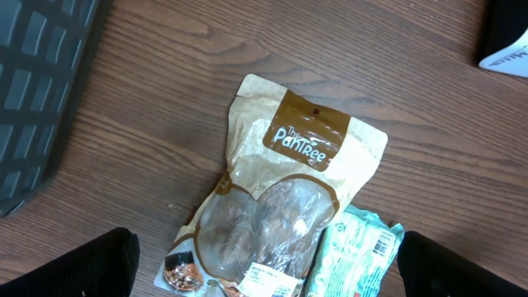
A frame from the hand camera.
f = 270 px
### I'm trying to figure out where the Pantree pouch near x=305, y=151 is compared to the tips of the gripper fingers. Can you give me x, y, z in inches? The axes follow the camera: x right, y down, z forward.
(1.5, -1.2, 6.2)

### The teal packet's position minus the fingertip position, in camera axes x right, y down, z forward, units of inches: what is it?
(3.8, 2.5, 6.9)

